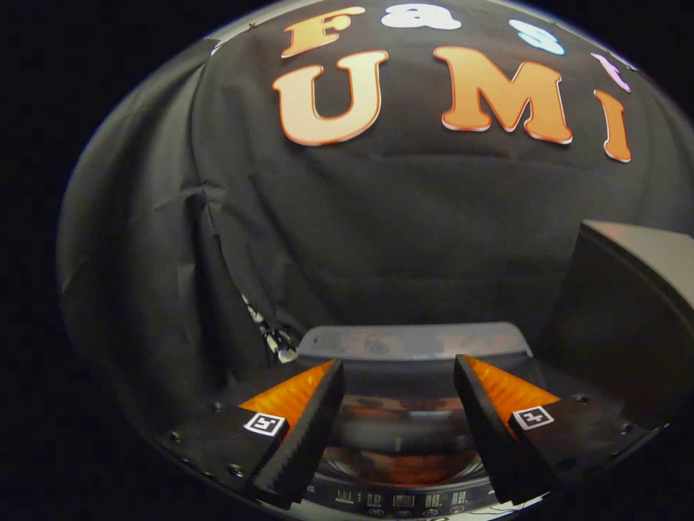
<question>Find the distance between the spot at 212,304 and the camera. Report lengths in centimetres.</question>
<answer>66.0</answer>
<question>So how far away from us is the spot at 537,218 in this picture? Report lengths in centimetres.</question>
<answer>48.3</answer>
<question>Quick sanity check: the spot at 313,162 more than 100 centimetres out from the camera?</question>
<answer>Nope</answer>
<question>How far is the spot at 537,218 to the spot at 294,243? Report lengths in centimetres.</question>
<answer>76.4</answer>
